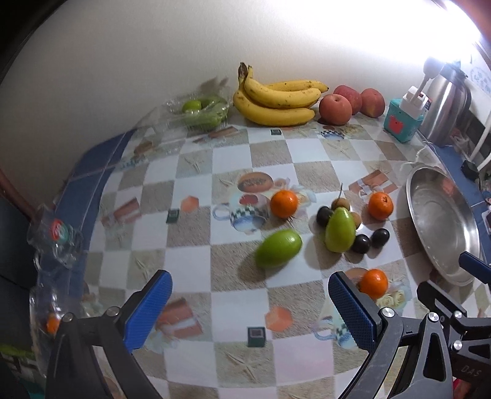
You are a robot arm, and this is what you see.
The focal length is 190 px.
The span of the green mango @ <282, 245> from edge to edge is 1.4 in.
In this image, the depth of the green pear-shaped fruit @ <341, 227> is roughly 7.5 in.
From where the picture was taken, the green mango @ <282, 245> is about 7.7 in away.
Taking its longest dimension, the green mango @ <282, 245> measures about 2.2 in.
